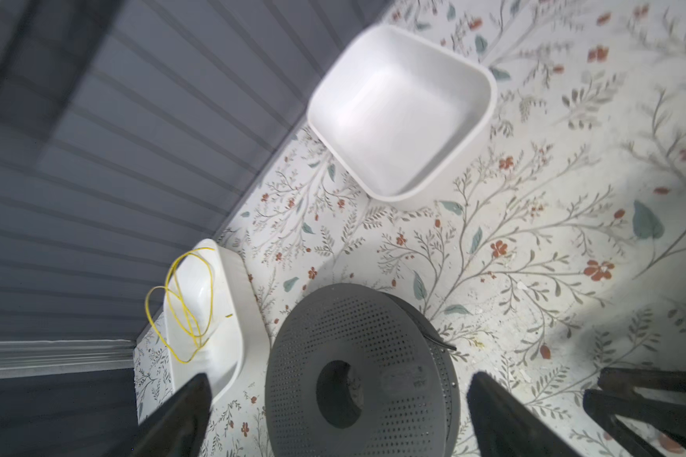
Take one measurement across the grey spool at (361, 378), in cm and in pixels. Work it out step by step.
Physical size ≈ 20.7 cm
Edges: (266, 378), (455, 378)
Size in the image = 455 - 266 = 189 px
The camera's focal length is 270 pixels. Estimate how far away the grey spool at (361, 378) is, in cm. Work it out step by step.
Distance from the camera = focal length * physical size / size in the image = 270 * 20.7 / 189 = 29.6 cm
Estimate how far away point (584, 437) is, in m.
0.207
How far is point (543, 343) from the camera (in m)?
0.235
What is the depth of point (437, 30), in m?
0.388
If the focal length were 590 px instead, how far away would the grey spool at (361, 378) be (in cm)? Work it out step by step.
Distance from the camera = focal length * physical size / size in the image = 590 * 20.7 / 189 = 64.6 cm
